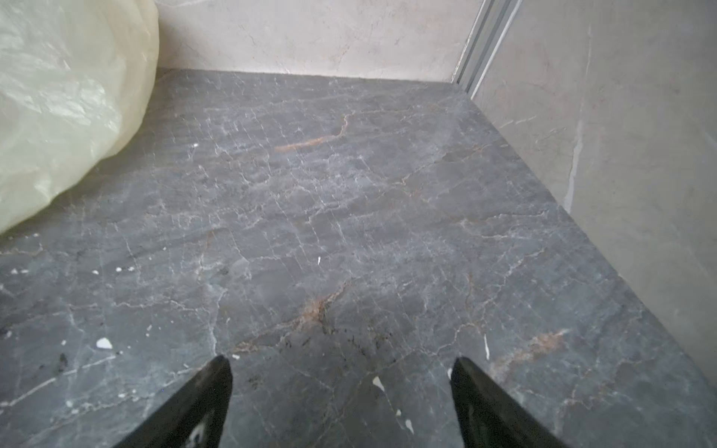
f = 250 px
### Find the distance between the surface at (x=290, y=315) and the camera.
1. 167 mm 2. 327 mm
1

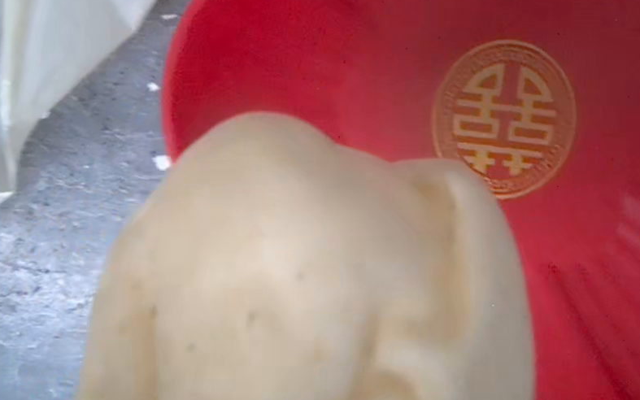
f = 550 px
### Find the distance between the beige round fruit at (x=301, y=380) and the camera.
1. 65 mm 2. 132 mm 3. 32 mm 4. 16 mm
1

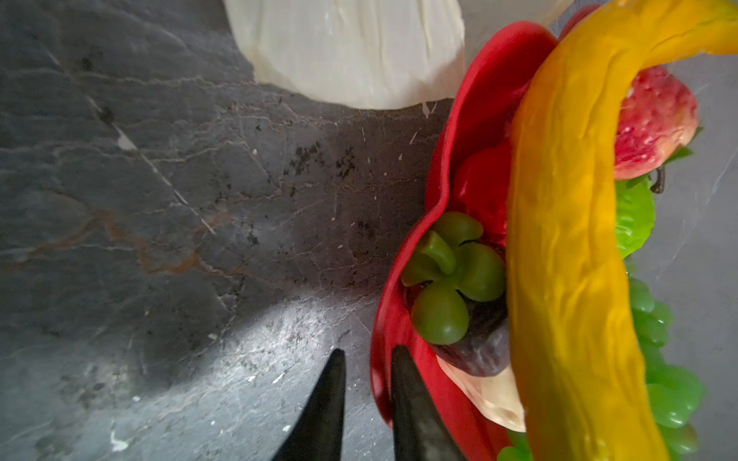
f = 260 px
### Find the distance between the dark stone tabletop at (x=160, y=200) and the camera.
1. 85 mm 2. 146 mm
1

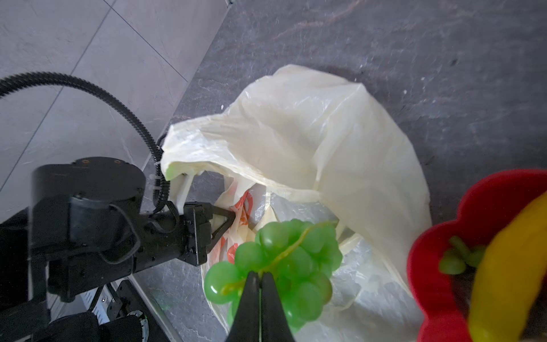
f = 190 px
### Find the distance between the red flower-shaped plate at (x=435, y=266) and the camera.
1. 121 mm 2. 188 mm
2

